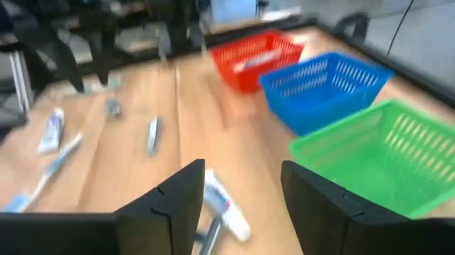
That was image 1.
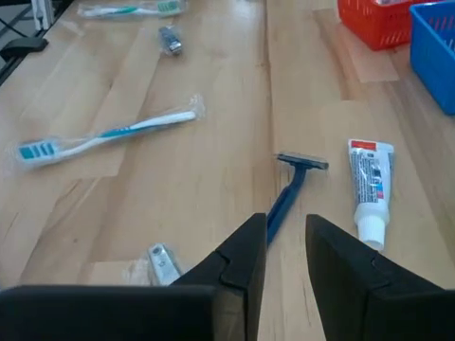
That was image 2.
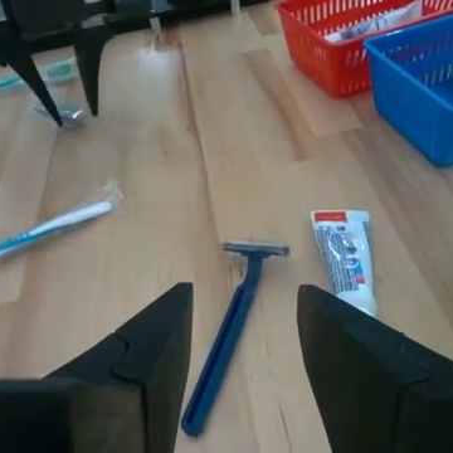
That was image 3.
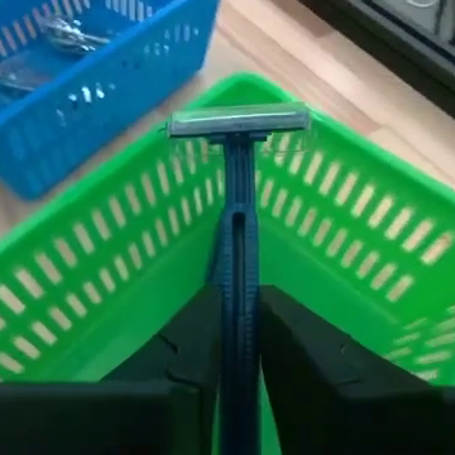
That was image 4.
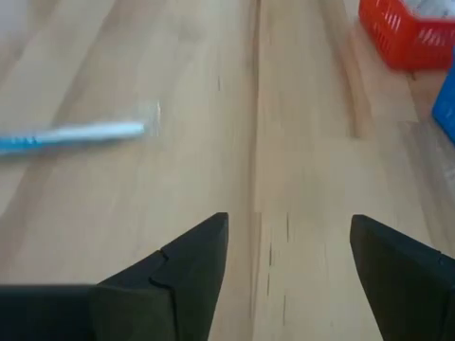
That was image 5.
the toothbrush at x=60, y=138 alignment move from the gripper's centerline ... 13.8 cm left, 1.0 cm up
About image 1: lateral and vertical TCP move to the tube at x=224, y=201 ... 1.2 cm left, 10.4 cm down
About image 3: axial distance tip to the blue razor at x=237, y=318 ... 10.4 cm
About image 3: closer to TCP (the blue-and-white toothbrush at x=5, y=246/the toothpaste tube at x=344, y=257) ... the toothpaste tube
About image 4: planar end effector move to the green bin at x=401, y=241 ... 5.6 cm right, 0.3 cm up
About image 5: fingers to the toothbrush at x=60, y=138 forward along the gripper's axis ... 8.8 cm
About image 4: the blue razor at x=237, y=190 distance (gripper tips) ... 3.0 cm
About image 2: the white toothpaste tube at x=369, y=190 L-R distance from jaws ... 6.4 cm right
